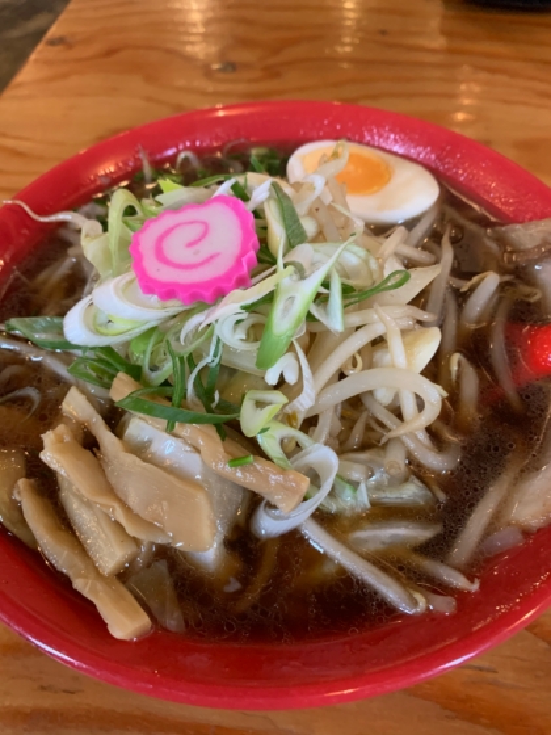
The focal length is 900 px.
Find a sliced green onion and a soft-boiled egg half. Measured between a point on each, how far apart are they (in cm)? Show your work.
Sliced green onion: at (290, 311), depth ≈ 24.0 cm
Soft-boiled egg half: at (371, 181), depth ≈ 32.4 cm
Difference across the image ≈ 6.0 cm
Depth difference = 32.4 - 24.0 = 8.4 cm
Total distance = √(difference across the image² + depth difference²) = √(6.0² + 8.4²) = 10.3 cm
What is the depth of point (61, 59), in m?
0.408
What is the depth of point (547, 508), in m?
0.248
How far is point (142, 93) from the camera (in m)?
0.397
